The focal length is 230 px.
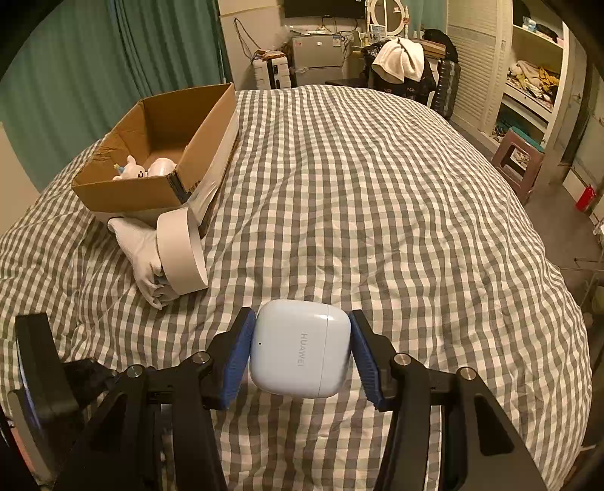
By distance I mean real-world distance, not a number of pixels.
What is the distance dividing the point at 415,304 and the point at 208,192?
25.6 cm

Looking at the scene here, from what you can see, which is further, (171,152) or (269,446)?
(171,152)

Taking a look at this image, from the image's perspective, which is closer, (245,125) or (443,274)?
(443,274)

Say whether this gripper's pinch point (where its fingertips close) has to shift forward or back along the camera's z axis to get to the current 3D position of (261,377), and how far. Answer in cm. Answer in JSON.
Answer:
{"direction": "back", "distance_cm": 3.7}

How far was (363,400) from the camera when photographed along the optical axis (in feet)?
0.53

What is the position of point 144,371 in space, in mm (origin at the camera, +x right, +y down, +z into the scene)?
(-55, 41, 60)

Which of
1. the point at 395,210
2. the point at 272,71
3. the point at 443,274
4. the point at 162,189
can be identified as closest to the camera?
the point at 162,189

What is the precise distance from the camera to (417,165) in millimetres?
308

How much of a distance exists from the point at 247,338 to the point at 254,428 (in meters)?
0.12

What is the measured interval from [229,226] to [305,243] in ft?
0.31

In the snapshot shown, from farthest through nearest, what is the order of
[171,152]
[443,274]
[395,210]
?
[171,152], [395,210], [443,274]

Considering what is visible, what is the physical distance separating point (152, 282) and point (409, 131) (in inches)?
19.06

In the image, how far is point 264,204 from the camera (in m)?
0.28

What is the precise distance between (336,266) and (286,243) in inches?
2.27

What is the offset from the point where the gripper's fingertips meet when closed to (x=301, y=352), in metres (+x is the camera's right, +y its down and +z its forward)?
(-0.001, 0.007, -0.034)

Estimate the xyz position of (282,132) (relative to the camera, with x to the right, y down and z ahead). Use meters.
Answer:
(-0.033, -0.215, 0.373)

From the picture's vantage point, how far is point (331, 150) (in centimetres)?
32.6

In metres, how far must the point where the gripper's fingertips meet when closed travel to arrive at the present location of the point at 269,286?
0.11

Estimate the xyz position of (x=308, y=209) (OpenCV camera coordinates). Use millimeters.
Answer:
(8, -51, 270)

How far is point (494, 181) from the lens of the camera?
0.951 ft

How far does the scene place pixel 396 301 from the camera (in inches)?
7.95

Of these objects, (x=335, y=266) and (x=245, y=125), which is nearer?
(x=335, y=266)

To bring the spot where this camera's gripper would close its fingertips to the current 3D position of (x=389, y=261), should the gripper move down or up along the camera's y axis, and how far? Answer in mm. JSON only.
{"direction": "up", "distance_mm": 28}

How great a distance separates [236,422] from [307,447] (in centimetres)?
6.4

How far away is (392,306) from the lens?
0.653ft

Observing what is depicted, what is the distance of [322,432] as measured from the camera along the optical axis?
0.15m

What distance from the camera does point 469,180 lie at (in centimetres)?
28.3
